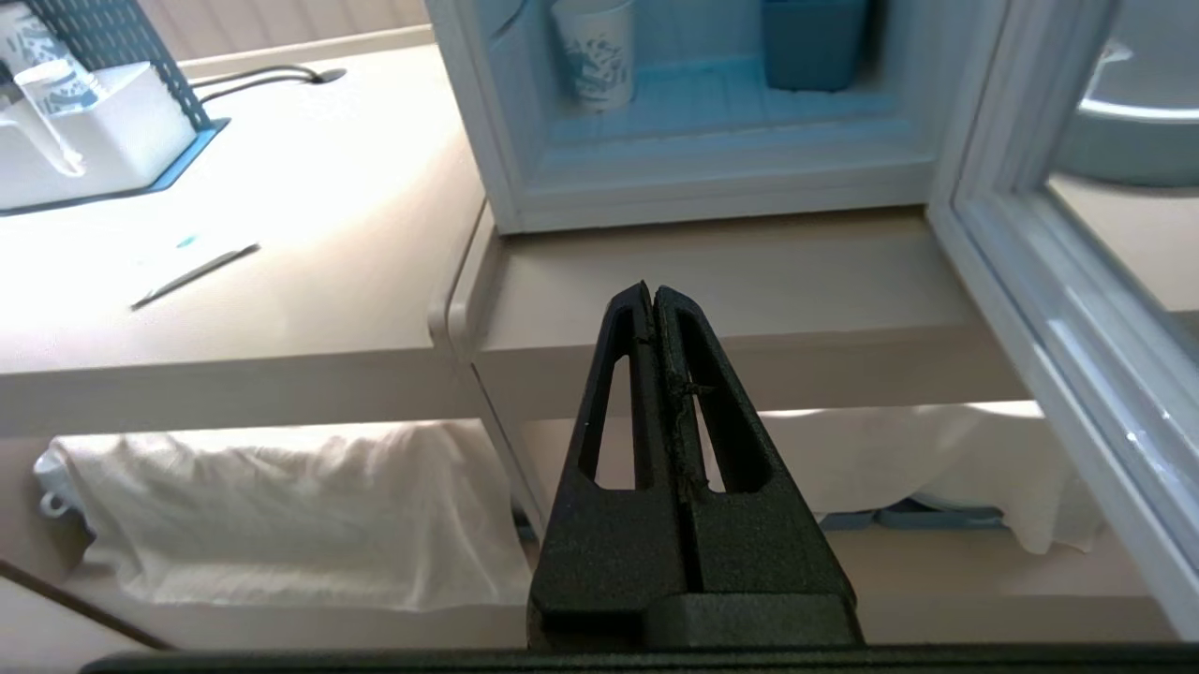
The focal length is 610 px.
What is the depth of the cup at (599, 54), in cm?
53.8
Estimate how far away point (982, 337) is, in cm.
41.2
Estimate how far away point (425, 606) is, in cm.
84.3
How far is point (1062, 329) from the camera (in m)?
0.314
